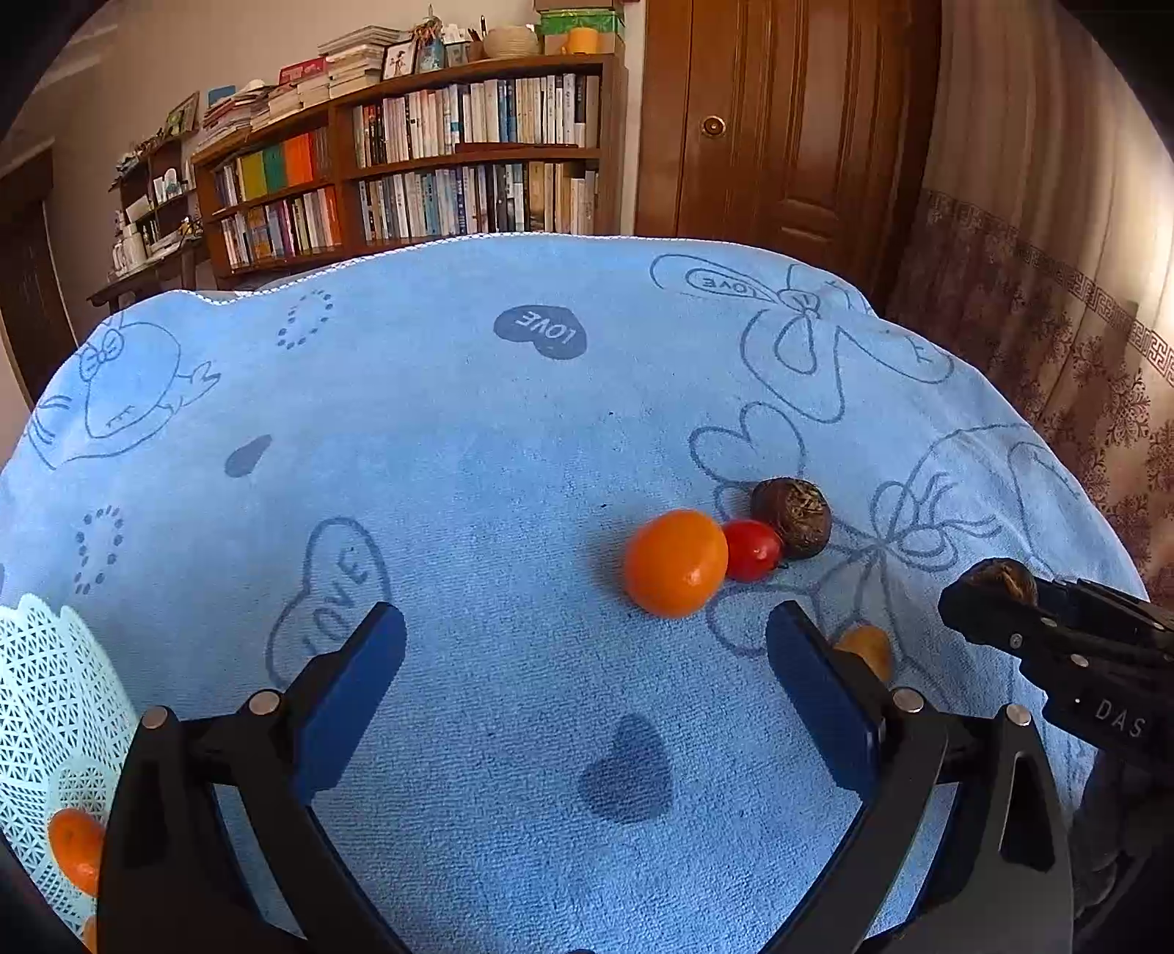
In reality, the orange at pixel [674, 561] is 3.8 centimeters wide.
The estimated depth of the red tomato at pixel [756, 548] from the camera is 16.6 centimeters.
Ranking the orange at pixel [674, 561] and the bookshelf at pixel [344, 177] by depth, the farther comes out as the bookshelf.
